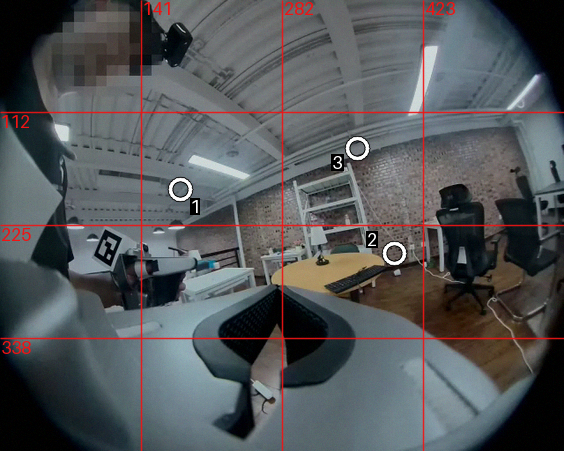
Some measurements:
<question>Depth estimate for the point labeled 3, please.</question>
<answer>7.6 feet</answer>
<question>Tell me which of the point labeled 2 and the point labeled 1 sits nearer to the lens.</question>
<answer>the point labeled 2</answer>
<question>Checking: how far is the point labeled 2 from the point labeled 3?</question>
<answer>7.2 feet</answer>
